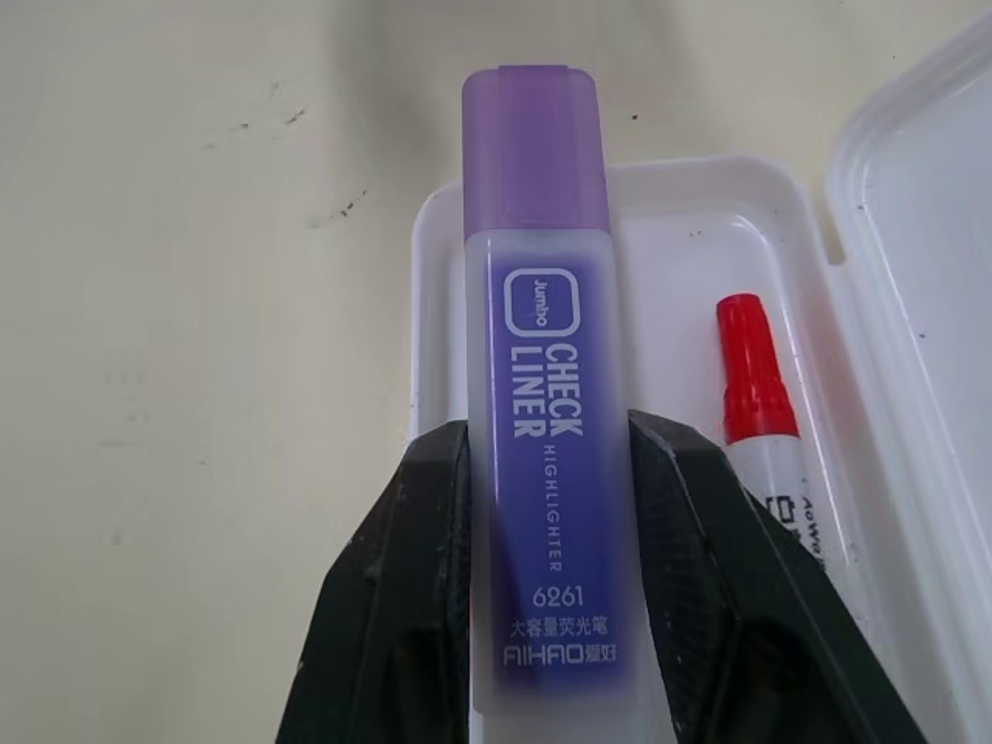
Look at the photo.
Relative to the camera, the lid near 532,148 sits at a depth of 103 millimeters.
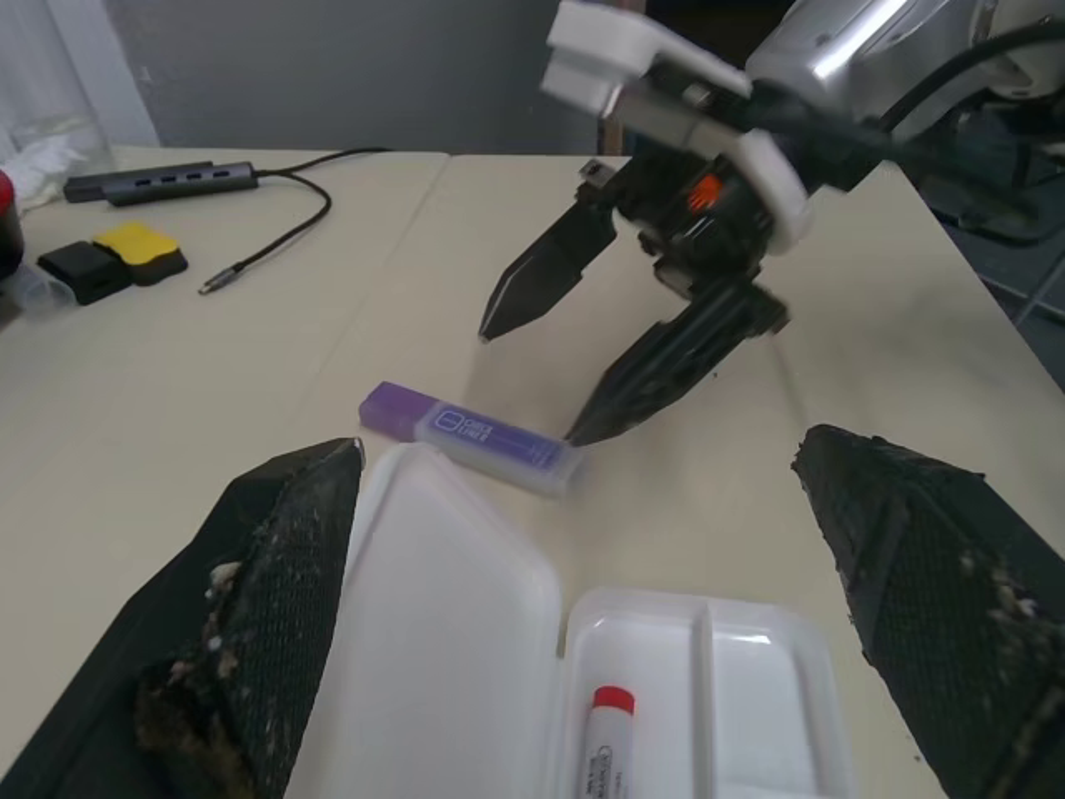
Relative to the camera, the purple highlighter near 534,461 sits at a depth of 290 millimeters.
